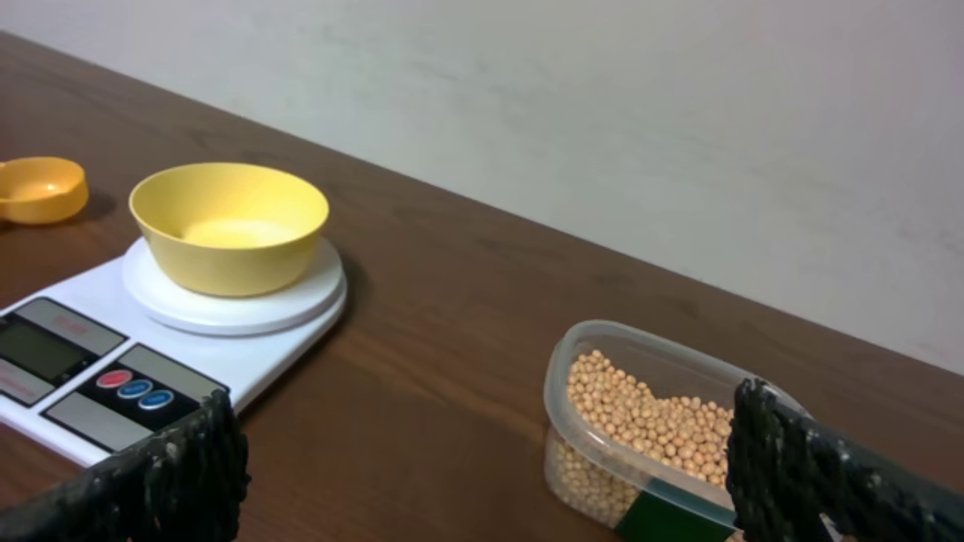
How far must the end effector move forward until its tips are level with the pale yellow bowl at x=232, y=217 in inches? Around 10.5 inches to go.
Is the gap between the fingertips and the white scale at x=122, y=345 smaller than 18 inches? (Y/N) Y
So is the pale yellow bowl at x=232, y=217 left of the fingers, or right of them? The answer is left.
